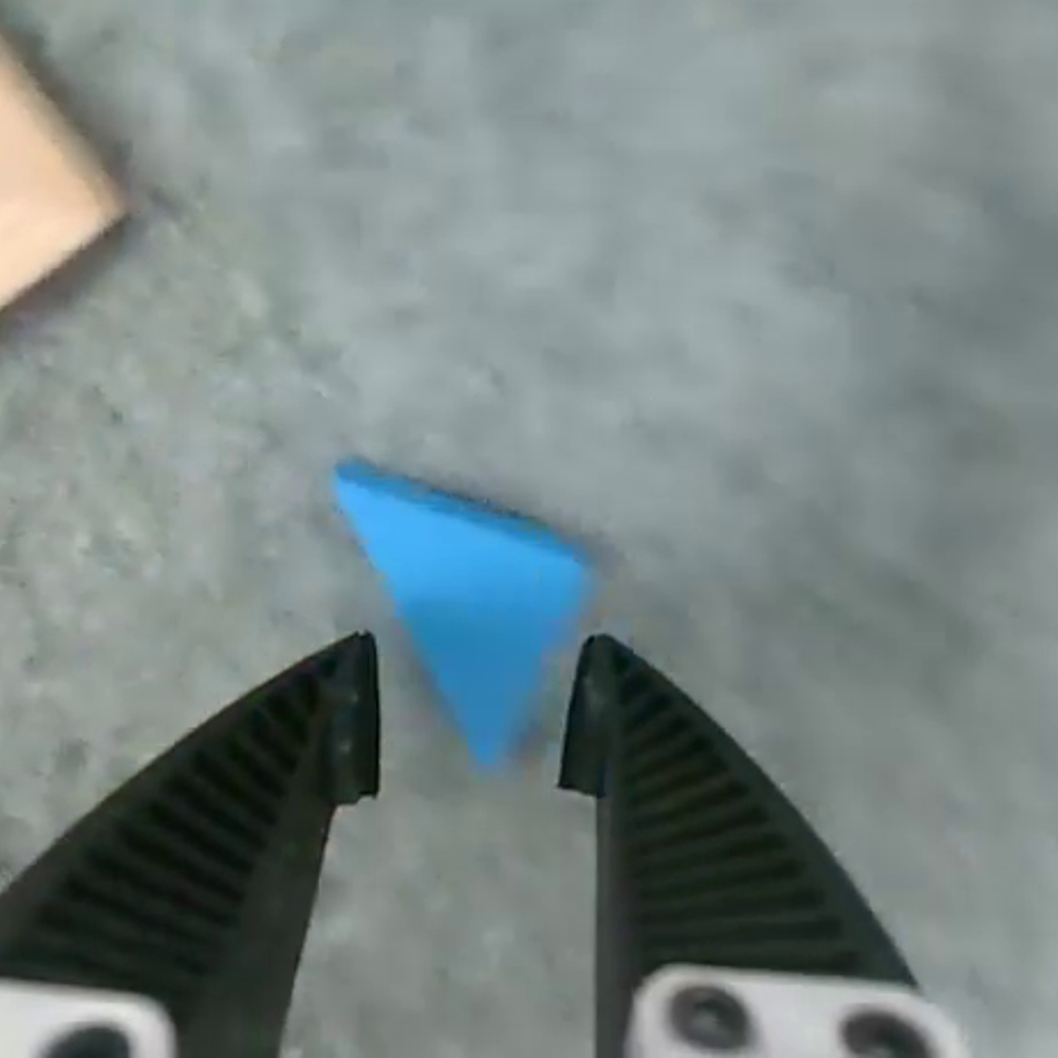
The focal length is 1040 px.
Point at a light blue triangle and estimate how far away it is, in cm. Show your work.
Location: (473, 593)
Edge pixels: (402, 622), (563, 534)
Span in the image = sqrt((563 - 402)^2 + (622 - 534)^2) = 183 px
Physical span: about 2.5 cm
Distance = focal length * physical span / span in the image = 1040 * 2.5 / 183 = 14.2 cm
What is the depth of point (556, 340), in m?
0.133
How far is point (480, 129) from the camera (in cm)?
12.1
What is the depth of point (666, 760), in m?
0.105
